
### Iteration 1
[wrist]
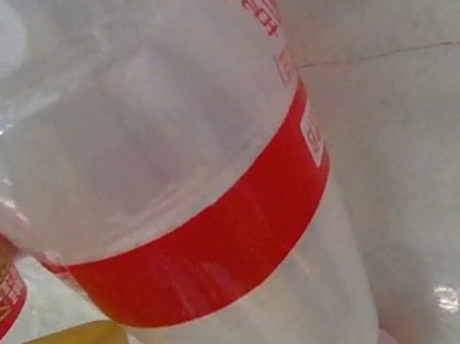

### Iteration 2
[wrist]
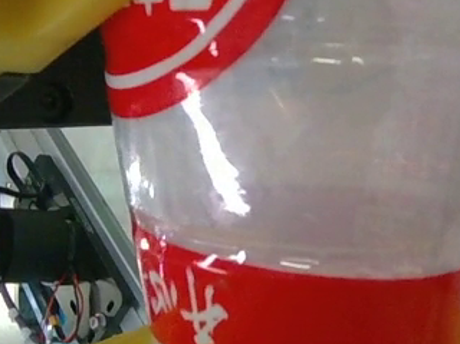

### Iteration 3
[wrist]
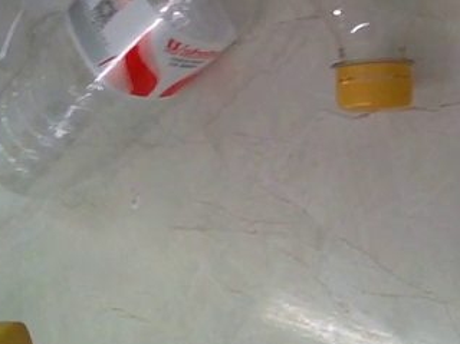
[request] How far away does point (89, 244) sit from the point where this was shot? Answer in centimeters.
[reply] 38.0 centimetres.
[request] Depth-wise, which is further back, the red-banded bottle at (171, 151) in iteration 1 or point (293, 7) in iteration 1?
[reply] Point (293, 7) in iteration 1.
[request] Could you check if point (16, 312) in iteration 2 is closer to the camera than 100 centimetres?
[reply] Yes.
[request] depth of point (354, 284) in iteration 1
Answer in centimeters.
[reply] 9.0 centimetres.
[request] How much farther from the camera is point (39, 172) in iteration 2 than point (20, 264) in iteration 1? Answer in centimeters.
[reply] 43.8 centimetres.
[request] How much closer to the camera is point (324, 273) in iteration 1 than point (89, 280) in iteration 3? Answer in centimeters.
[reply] 30.1 centimetres.
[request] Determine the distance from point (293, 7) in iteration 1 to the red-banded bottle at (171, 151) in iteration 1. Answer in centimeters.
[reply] 4.6 centimetres.
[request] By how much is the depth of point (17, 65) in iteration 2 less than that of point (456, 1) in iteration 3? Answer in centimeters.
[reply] 16.2 centimetres.
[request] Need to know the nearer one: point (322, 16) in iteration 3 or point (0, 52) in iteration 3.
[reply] Point (322, 16) in iteration 3.
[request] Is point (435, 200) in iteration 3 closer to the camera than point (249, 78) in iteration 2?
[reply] No.
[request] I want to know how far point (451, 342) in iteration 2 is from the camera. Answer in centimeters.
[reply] 6.1 centimetres.
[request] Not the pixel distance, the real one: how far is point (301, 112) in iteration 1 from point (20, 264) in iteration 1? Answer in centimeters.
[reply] 8.4 centimetres.
